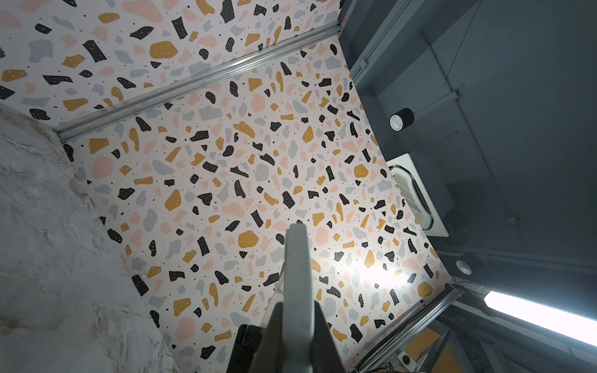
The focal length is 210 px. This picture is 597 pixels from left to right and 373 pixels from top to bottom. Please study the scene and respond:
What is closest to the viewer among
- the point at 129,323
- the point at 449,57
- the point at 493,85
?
the point at 129,323

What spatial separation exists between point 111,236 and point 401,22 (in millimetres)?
2712

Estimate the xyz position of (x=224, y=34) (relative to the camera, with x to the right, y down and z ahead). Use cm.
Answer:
(-19.5, -41.8, 57.8)

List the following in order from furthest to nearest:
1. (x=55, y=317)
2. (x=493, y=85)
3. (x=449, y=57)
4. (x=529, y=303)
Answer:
(x=449, y=57)
(x=493, y=85)
(x=529, y=303)
(x=55, y=317)

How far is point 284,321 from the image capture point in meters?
0.071

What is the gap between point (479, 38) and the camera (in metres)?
1.892

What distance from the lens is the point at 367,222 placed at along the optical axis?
820 mm

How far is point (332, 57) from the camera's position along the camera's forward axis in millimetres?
808

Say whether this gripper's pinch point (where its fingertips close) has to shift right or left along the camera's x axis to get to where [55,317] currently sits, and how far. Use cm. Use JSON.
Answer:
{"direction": "left", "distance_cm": 37.1}

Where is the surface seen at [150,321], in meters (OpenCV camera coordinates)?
(-0.361, 0.293, 0.525)

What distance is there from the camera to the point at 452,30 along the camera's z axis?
6.676ft

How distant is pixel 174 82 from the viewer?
2.088 feet

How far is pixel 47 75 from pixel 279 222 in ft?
2.090

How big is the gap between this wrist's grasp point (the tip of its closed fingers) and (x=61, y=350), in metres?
0.438

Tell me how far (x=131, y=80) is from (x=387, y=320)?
1.078 metres

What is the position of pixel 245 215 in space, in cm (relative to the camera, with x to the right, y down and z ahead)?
(-16.5, 5.8, 69.9)

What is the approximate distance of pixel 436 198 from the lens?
88.63 inches

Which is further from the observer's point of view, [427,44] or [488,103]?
[427,44]

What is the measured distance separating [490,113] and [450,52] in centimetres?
70.1

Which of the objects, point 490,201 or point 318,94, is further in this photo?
point 490,201

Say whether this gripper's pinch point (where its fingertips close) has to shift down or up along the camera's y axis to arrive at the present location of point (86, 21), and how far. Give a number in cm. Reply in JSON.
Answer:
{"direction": "up", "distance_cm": 36.1}

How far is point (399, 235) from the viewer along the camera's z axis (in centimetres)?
84.4

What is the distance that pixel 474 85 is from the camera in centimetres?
207.7

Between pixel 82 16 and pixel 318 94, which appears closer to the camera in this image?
pixel 82 16

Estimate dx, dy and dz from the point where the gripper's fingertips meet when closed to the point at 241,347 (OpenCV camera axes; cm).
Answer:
(-6.0, 11.1, 14.7)

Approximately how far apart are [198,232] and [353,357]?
2.163 ft

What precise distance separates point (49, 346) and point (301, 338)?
449 millimetres
